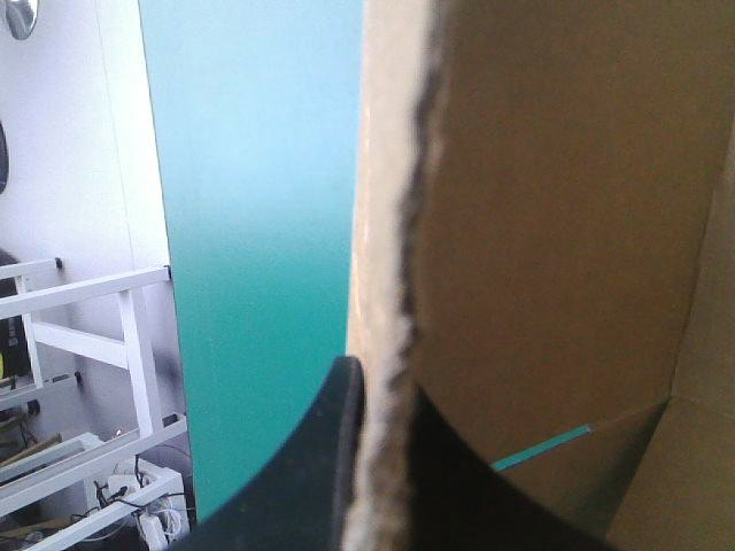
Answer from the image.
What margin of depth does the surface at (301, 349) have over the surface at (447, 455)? 34.3 cm.
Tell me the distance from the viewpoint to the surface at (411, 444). 8.2 cm.
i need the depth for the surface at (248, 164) 42.6 cm.
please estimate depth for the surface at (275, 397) 45.3 cm.
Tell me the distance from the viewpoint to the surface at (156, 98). 49.0 cm.
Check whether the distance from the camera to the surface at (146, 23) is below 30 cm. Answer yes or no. No.
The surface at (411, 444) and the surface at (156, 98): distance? 47.4 cm.
